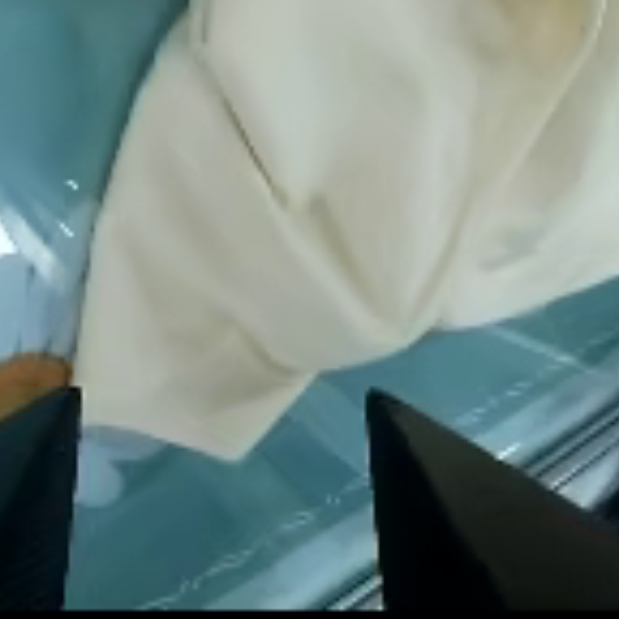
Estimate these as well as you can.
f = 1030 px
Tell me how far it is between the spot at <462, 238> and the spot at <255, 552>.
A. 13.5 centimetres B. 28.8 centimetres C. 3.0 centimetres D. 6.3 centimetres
A

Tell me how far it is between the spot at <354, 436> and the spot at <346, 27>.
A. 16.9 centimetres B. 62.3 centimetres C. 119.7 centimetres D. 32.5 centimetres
A

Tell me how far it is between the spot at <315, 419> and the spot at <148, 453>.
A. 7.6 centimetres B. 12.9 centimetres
A

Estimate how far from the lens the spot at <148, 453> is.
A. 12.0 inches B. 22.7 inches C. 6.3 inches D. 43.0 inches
A

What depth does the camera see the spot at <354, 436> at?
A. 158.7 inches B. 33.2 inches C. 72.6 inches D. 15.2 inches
D

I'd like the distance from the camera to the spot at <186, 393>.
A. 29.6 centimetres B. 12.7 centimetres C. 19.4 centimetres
A

